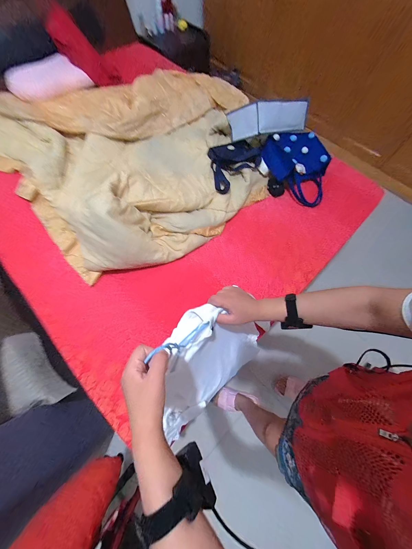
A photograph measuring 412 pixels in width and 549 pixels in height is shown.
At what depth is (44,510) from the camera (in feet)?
1.472

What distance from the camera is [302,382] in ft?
3.536

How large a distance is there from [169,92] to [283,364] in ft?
5.503

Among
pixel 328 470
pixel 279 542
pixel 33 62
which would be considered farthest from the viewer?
pixel 33 62

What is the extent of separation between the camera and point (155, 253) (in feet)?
2.517

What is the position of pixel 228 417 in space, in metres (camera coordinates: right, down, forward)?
(0.113, 0.721, 1.021)

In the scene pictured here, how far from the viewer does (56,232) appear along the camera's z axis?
866mm

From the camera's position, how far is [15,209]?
90.9 centimetres

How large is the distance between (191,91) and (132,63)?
48.3 cm

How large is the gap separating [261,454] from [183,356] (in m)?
0.867

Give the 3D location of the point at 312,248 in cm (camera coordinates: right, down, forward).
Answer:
(46.1, -11.1, 87.6)

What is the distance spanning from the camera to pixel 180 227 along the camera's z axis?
831mm

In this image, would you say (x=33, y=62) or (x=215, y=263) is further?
(x=33, y=62)

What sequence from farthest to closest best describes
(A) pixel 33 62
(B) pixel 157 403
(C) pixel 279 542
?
(A) pixel 33 62 → (C) pixel 279 542 → (B) pixel 157 403

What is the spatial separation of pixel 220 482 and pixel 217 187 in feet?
4.097

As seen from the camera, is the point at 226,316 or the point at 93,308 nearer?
the point at 226,316

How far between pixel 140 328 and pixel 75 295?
28.8 centimetres

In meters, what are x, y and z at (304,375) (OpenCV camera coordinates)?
(0.534, 0.547, 1.095)

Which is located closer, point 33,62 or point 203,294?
point 203,294

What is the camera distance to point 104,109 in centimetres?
109.3

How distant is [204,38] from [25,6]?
1.550 metres

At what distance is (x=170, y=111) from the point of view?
113.1 cm

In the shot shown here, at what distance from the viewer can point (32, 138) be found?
1.080 m
